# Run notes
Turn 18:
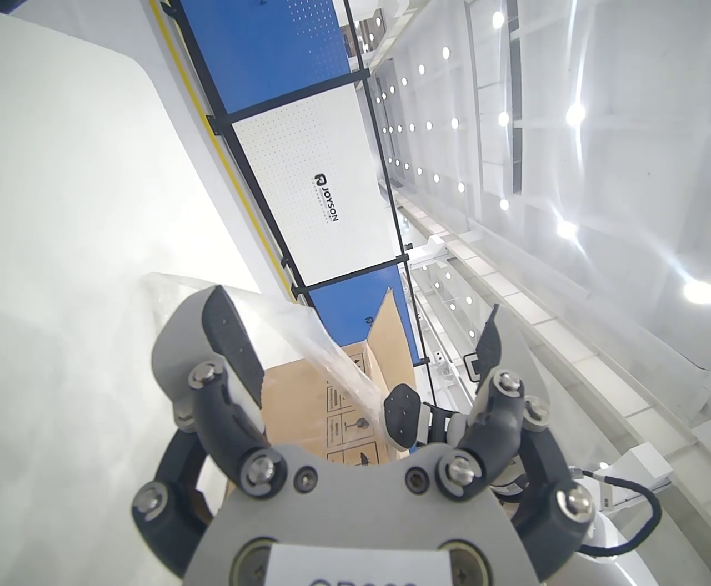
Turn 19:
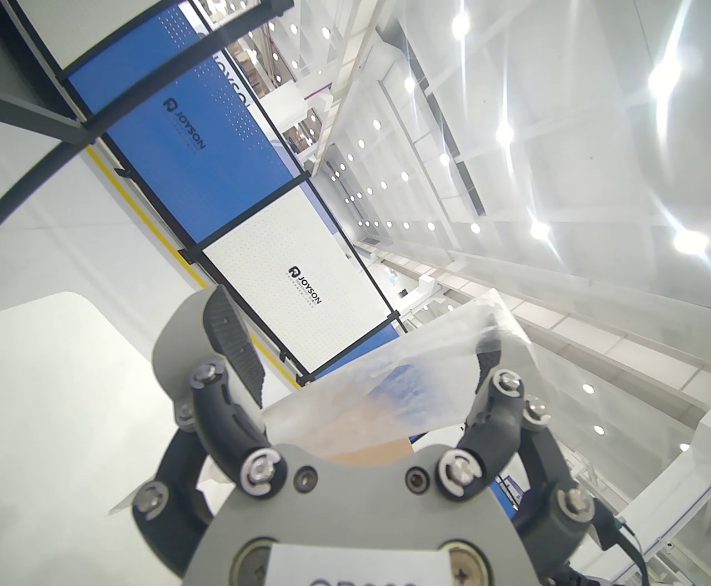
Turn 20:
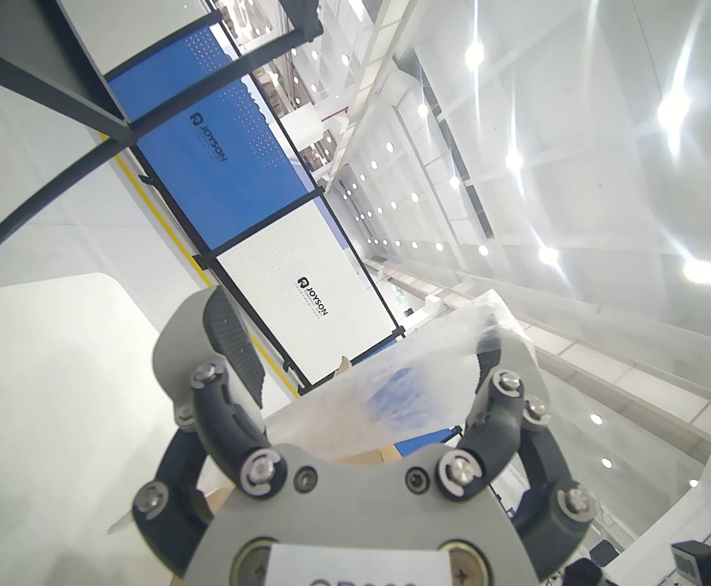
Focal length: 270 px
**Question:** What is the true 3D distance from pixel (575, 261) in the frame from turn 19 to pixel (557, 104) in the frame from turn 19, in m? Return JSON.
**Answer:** {"estimate_m": 4.36}

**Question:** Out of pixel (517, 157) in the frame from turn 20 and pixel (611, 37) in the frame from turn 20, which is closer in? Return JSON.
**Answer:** {"estimate": "pixel (611, 37) in the frame from turn 20"}

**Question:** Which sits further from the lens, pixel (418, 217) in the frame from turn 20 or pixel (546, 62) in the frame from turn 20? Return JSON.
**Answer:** {"estimate": "pixel (418, 217) in the frame from turn 20"}

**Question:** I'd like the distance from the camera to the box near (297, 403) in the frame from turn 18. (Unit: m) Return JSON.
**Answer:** {"estimate_m": 0.30}

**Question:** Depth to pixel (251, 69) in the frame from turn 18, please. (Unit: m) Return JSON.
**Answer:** {"estimate_m": 1.71}

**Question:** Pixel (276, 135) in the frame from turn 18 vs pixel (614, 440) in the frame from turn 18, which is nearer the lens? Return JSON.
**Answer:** {"estimate": "pixel (276, 135) in the frame from turn 18"}

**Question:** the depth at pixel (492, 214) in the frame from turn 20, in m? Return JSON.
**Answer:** {"estimate_m": 9.06}

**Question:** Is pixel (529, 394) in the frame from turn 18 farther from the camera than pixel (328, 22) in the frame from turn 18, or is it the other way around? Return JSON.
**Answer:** {"estimate": "pixel (328, 22) in the frame from turn 18"}

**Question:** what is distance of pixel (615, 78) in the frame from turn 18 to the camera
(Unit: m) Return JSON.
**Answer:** {"estimate_m": 4.27}

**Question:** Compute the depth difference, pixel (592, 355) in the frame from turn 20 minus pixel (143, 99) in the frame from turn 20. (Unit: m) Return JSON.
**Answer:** {"estimate_m": 5.94}

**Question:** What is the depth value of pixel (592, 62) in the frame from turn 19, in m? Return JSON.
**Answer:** {"estimate_m": 4.60}

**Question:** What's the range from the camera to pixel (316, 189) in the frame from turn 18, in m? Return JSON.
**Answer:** {"estimate_m": 2.16}

